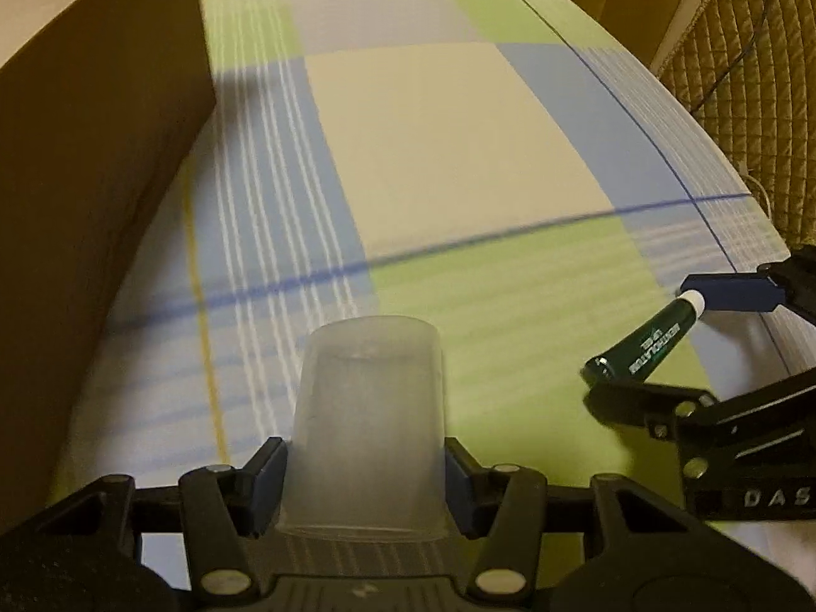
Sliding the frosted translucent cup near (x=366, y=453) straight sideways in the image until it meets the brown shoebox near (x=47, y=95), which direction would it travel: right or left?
left
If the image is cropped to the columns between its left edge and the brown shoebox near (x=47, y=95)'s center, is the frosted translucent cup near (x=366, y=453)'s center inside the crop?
no
